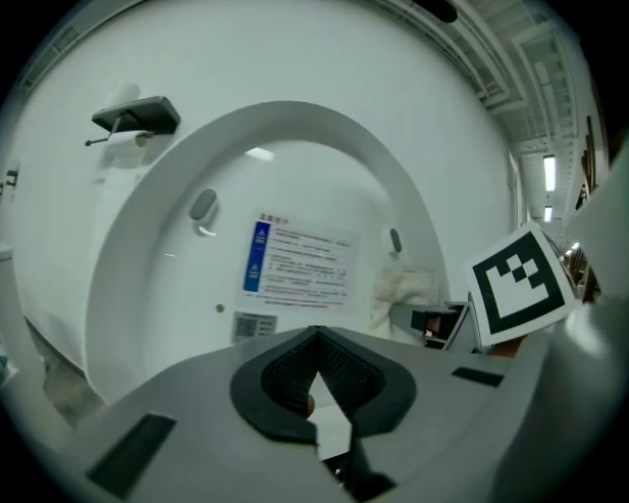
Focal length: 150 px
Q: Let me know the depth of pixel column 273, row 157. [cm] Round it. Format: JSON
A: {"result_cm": 18}
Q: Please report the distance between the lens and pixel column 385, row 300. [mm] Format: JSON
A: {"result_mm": 207}
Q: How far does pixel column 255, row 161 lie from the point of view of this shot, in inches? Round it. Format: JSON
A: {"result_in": 7}
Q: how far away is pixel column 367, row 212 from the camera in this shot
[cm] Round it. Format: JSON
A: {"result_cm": 22}
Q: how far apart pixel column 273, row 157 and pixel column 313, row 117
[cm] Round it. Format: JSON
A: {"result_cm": 9}
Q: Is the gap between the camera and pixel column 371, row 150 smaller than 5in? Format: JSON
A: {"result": false}
